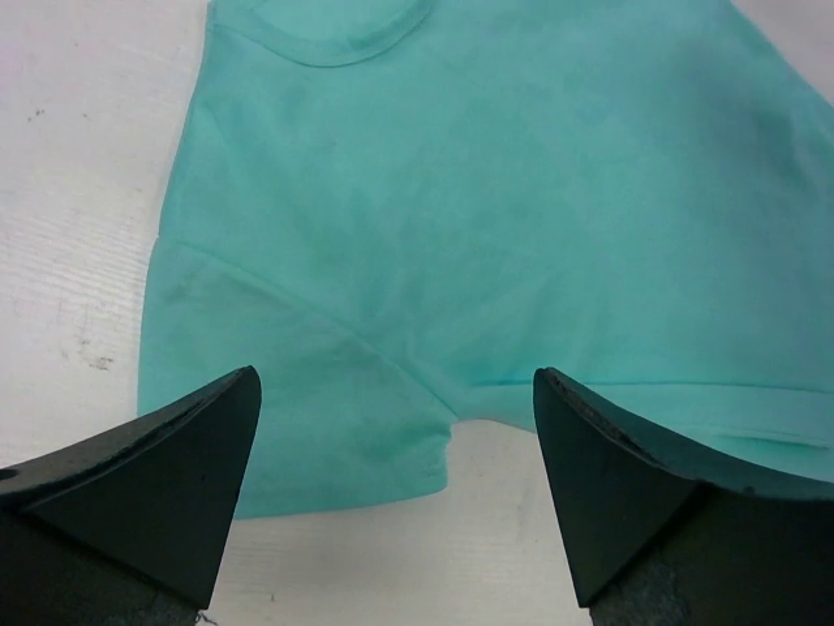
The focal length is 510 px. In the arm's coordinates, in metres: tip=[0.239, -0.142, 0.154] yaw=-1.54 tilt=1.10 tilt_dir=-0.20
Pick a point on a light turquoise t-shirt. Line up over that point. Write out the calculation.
Light turquoise t-shirt: pixel (433, 201)
Where the gripper would land: (301, 388)
Offset right in the picture ~ 0.077 m
Offset up in the picture ~ 0.118 m
Picture right, in the arm's axes = (cos(yaw), sin(yaw)) = (cos(-1.54), sin(-1.54)) = (0.031, -1.000)
Picture up, in the arm's axes = (-sin(yaw), cos(yaw)) = (1.000, 0.031)
Move = offset right * picture right + offset up * picture up = 0.077 * (0.031, -1.000) + 0.118 * (1.000, 0.031) = (0.120, -0.073) m
New position = tip + move = (0.239, -0.142) + (0.120, -0.073) = (0.359, -0.215) m
Length of the move = sqrt(0.120**2 + (-0.073)**2) = 0.140 m
Lined up already (within 0.02 m)? 0.140 >= 0.02, so no
